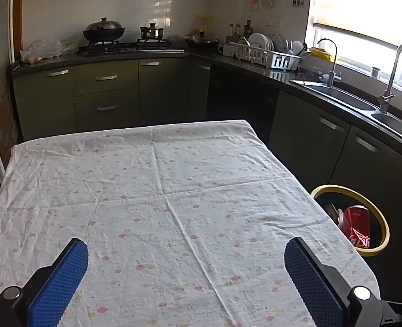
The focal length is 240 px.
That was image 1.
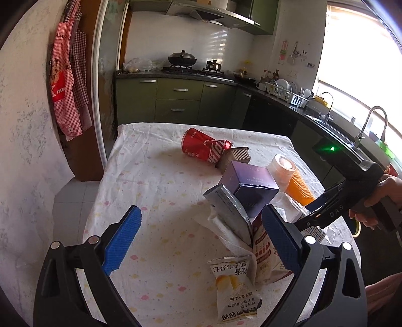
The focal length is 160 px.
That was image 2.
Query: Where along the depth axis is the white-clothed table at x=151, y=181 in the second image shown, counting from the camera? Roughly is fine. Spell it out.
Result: two hundred eighty-nine millimetres
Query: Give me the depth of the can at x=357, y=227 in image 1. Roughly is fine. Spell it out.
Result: four hundred forty-three millimetres
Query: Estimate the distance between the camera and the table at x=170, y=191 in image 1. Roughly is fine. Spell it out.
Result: four hundred sixteen millimetres
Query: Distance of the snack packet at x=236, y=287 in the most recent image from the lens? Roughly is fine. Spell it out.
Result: one hundred thirty-four millimetres
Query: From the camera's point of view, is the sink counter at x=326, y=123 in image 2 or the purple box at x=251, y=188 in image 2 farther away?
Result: the sink counter
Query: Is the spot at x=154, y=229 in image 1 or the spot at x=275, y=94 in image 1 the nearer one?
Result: the spot at x=154, y=229 in image 1
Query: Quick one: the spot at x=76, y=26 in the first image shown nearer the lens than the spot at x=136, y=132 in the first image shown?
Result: no
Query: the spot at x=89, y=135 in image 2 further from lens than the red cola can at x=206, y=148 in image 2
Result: yes
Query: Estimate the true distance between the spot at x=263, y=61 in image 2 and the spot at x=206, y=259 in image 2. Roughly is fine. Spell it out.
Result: two thousand two hundred twelve millimetres
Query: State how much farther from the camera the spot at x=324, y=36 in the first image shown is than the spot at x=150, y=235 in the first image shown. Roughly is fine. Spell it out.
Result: one thousand ten millimetres
